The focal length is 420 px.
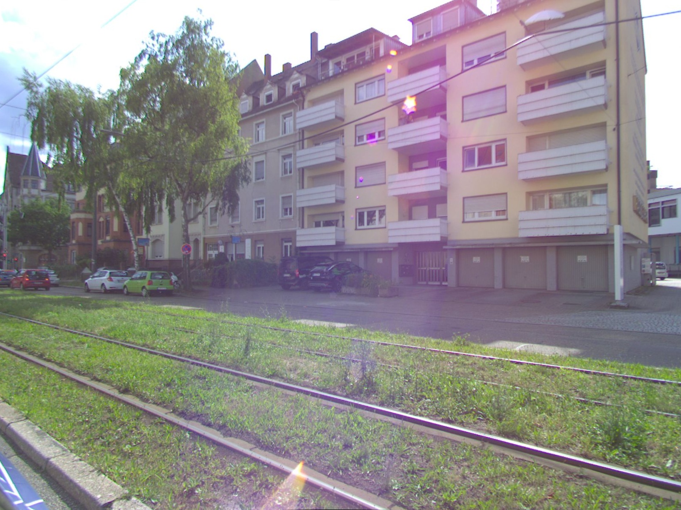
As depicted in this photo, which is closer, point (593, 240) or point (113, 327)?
point (113, 327)

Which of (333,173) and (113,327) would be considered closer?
(113,327)

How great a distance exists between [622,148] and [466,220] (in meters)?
7.83

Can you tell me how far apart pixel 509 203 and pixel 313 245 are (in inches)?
521

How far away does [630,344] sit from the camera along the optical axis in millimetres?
8621

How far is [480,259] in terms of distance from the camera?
23580mm

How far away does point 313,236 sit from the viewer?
97.9ft

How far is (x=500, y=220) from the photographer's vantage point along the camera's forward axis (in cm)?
2263

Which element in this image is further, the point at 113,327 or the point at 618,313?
the point at 618,313

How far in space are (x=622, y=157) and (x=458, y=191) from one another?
7.82 metres

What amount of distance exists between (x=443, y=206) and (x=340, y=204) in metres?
7.08

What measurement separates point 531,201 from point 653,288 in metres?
8.12

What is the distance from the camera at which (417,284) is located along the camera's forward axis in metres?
27.4

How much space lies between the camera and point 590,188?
20.6 m

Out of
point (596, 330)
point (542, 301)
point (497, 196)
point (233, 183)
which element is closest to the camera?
point (596, 330)

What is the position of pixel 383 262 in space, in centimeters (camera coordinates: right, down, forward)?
(278, 46, 2761)

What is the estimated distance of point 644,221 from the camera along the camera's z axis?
25.7 metres

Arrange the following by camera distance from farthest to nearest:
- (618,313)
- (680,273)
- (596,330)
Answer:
(680,273)
(618,313)
(596,330)

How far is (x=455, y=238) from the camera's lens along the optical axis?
79.4 feet

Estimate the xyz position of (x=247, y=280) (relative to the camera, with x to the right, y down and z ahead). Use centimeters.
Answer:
(-612, 166, 2786)

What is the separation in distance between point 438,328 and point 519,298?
9.34 meters

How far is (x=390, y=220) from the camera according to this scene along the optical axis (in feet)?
88.6

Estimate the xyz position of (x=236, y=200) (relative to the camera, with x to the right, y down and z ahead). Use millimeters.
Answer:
(-6616, -3348, 26824)
